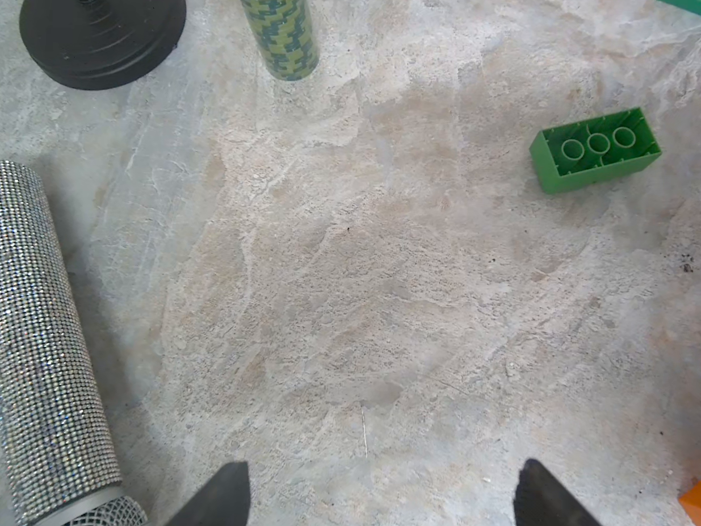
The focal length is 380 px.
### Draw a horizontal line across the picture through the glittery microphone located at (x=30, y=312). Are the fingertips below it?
yes

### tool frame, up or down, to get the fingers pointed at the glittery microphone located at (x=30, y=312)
down

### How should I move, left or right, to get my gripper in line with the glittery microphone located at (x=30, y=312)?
left

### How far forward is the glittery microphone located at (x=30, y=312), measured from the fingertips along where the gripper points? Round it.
10 cm

